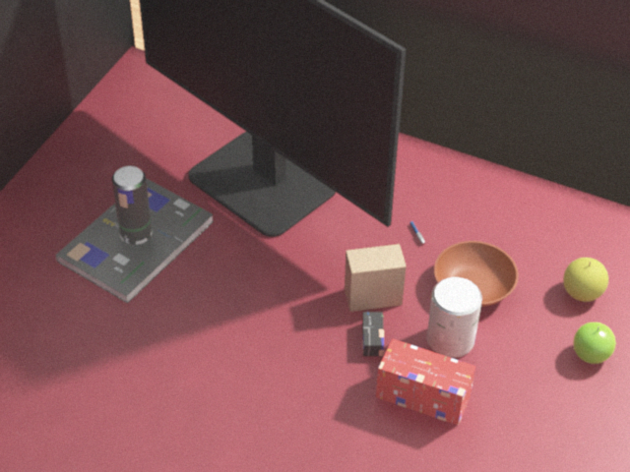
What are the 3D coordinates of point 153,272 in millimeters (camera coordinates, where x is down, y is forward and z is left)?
(59, 2055, 259)

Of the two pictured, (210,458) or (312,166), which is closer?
(210,458)

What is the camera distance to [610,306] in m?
2.04

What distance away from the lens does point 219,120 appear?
231.9 cm

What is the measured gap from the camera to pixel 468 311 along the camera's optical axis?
1.88m

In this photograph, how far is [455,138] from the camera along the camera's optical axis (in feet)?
8.25

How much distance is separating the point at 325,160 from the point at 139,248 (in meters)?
0.34

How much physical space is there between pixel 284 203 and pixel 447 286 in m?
0.38

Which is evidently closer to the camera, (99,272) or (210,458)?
(210,458)

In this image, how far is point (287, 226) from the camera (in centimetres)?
213.1

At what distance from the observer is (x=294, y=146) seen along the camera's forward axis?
206.3 cm

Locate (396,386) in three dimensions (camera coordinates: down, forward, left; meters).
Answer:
(0.220, 1.871, -0.118)

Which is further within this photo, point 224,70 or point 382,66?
point 224,70

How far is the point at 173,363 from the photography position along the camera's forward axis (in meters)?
1.95

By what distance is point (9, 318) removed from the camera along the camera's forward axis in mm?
2003

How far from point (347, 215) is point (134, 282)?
1.250 feet

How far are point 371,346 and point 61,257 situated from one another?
527 millimetres

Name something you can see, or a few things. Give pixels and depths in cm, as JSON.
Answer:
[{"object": "bowl", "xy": [479, 268], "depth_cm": 208.0}, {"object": "book", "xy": [140, 261], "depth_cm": 206.3}]
